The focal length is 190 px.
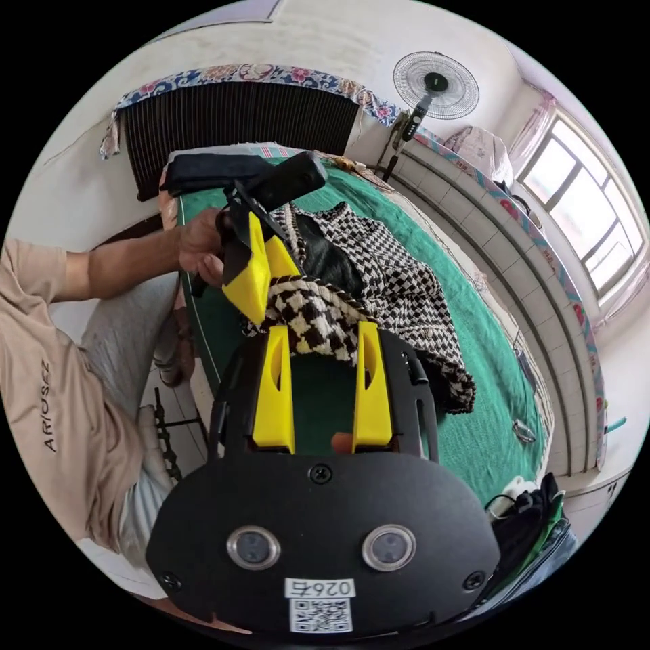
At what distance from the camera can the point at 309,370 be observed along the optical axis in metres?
0.307

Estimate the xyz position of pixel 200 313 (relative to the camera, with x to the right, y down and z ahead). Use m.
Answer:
(-0.229, -0.033, 0.303)

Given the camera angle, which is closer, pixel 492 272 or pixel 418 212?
pixel 418 212

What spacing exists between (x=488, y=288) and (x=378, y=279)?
633mm

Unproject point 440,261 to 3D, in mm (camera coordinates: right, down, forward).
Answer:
(383, -235, 551)

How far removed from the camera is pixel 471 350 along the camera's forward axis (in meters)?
0.423

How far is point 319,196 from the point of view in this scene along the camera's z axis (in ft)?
1.909

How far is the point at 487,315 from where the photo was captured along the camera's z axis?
501 millimetres

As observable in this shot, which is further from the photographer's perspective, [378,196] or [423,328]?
[378,196]

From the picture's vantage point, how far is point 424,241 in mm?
582

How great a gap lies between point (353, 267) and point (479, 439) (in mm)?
487

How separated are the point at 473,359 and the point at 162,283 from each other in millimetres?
751

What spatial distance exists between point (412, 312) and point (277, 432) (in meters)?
0.398

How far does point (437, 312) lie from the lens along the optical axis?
41.9cm

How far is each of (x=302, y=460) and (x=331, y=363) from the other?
0.895ft

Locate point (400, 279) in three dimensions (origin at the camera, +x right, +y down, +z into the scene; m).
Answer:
(0.162, -0.114, 0.393)

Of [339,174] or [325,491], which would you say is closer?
[325,491]

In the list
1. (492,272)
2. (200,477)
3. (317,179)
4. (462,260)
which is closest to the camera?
(200,477)

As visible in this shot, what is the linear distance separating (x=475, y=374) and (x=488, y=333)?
0.173 metres

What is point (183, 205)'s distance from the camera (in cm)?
41.4

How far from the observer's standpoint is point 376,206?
0.619 metres

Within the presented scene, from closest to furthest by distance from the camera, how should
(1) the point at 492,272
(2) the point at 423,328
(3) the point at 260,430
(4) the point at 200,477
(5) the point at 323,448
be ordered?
(4) the point at 200,477 → (3) the point at 260,430 → (5) the point at 323,448 → (2) the point at 423,328 → (1) the point at 492,272

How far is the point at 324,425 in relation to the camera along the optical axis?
0.907 feet
